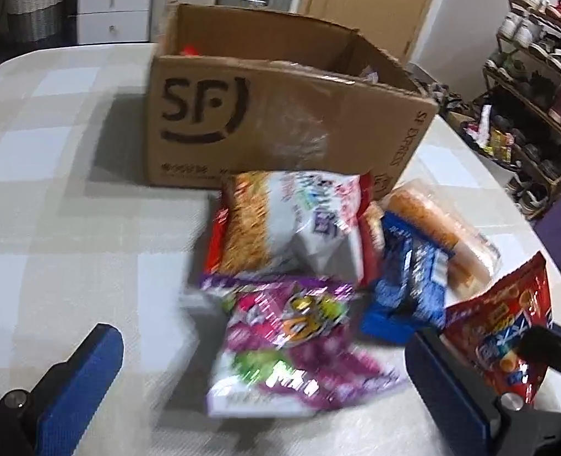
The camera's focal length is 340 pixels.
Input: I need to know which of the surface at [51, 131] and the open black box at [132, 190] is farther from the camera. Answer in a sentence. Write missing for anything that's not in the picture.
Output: missing
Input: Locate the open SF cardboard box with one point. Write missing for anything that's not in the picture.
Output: [273, 116]
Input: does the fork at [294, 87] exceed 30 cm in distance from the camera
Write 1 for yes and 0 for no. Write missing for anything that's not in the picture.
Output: missing
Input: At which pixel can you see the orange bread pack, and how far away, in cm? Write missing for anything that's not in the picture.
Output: [444, 232], 25.5 cm
